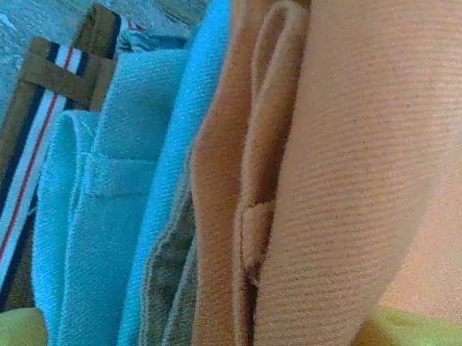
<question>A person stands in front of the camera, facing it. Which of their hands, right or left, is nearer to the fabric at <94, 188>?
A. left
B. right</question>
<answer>B</answer>
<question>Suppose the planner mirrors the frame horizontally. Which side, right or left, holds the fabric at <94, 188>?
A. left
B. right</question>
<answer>B</answer>
